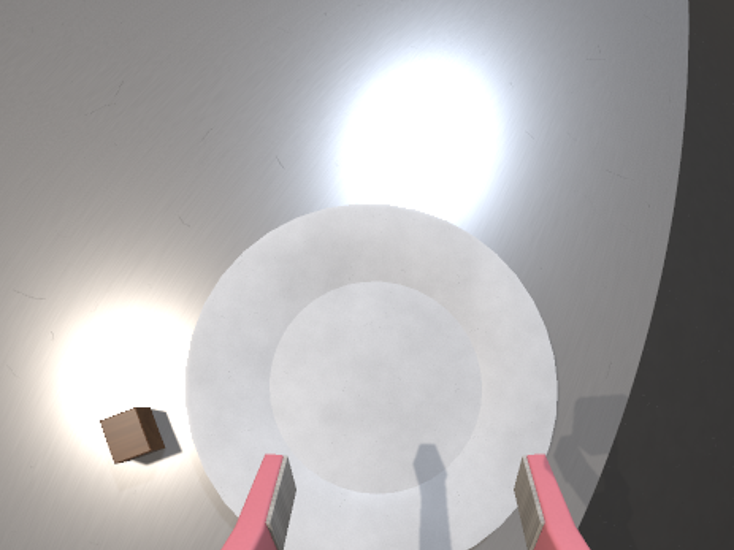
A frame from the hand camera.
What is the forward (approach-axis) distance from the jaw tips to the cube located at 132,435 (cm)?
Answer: 5.8 centimeters from the fingertips.
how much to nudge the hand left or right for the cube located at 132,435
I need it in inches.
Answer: Probably 5.8 inches left.
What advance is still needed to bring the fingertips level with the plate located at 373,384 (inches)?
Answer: 4.7 inches more.
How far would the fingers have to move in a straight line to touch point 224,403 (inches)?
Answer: About 5.7 inches straight-line.
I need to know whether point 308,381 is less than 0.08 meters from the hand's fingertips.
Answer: No
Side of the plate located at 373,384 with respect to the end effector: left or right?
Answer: Hmm, left.
